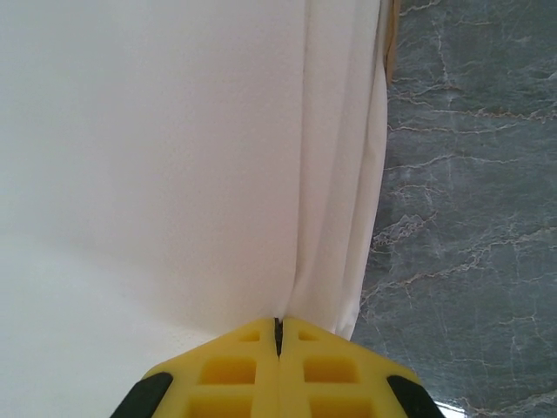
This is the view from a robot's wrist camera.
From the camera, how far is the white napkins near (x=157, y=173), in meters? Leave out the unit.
0.147
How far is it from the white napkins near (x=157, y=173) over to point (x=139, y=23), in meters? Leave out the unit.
0.060
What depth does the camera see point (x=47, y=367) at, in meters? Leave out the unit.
0.172
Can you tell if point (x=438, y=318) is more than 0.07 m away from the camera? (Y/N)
Y
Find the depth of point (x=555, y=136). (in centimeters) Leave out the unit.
12.5
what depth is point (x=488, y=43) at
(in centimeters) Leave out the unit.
12.3
